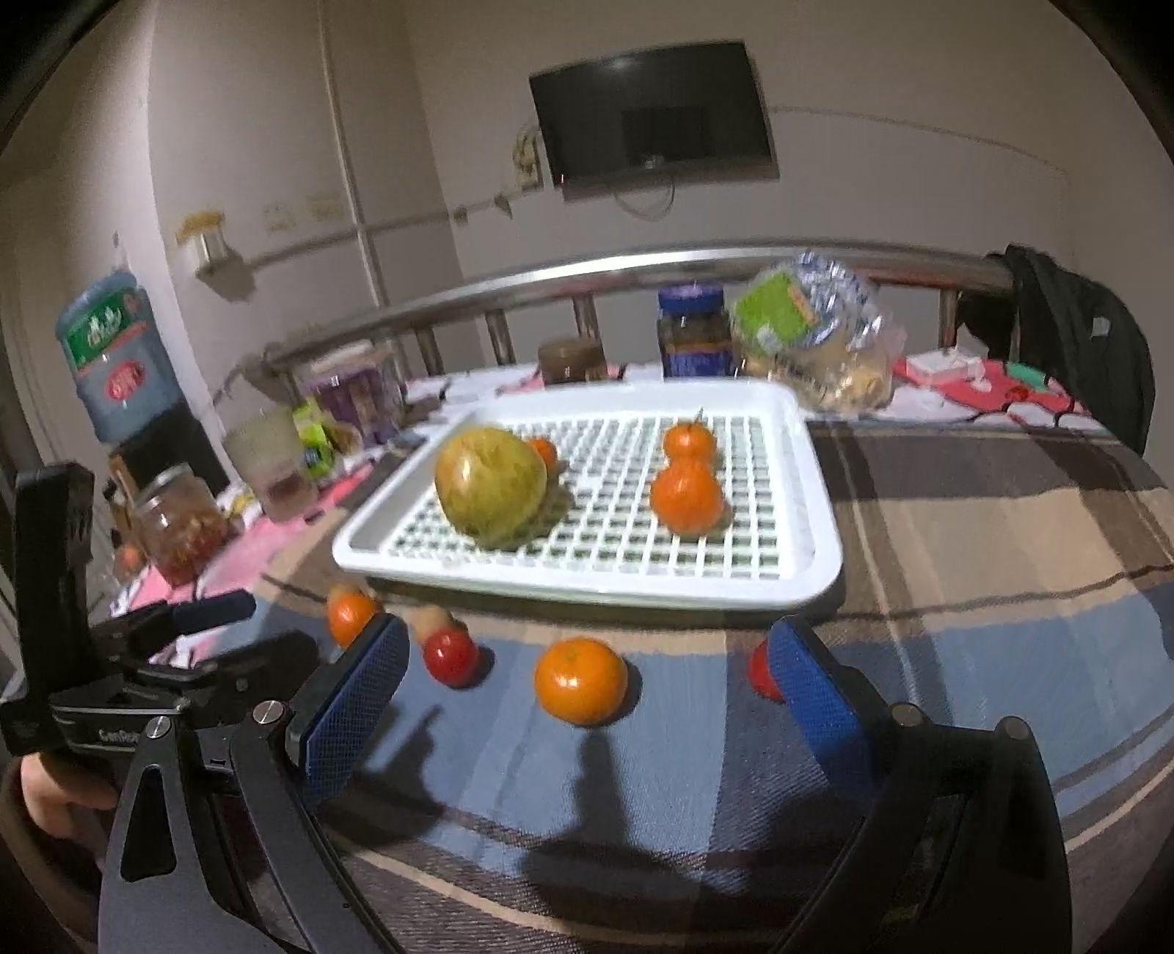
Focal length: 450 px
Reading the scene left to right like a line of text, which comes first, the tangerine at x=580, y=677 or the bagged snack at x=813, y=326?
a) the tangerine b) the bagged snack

a

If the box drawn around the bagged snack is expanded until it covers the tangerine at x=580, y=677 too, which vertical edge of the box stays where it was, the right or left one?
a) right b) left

a

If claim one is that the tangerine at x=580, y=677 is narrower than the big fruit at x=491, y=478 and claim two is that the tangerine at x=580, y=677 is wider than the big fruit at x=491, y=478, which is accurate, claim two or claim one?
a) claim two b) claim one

b

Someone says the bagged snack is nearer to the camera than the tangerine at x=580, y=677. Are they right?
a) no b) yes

a

